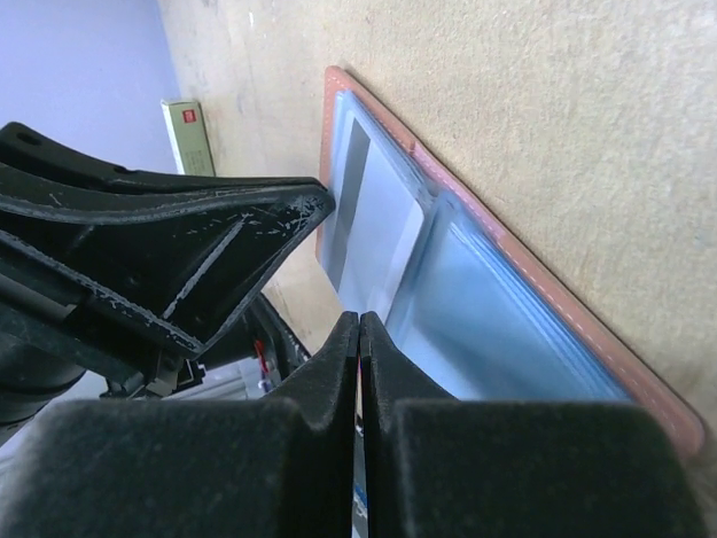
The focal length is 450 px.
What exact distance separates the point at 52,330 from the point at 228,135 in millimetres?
280

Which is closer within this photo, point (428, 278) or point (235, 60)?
point (428, 278)

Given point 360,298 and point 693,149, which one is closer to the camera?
point 693,149

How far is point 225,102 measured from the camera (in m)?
0.372

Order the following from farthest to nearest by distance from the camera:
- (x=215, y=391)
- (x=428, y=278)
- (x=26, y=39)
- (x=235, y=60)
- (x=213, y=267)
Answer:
(x=215, y=391) → (x=26, y=39) → (x=235, y=60) → (x=213, y=267) → (x=428, y=278)

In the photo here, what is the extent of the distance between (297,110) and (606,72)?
17.0 centimetres

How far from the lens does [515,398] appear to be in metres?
0.122

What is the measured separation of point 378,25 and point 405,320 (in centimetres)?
9.9

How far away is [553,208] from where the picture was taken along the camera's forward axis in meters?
0.099

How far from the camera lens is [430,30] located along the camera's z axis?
120 mm

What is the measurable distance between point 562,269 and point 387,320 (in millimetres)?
79

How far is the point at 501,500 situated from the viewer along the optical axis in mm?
30

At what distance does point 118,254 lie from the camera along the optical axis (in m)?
0.162

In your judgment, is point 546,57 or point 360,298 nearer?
point 546,57

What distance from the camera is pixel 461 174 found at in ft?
0.411

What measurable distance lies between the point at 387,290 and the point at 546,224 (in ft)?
0.236

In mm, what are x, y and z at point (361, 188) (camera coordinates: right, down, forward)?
(1, -29, 161)

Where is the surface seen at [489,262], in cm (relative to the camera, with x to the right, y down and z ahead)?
(3.4, -0.2, 11.7)

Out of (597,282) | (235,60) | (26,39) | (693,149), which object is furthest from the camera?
(26,39)

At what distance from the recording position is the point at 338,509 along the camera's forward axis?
0.067 meters

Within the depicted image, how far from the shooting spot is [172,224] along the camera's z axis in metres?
0.163

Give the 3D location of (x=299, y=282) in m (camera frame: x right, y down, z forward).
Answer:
(-0.041, 0.010, 0.314)

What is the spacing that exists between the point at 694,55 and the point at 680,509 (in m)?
0.069
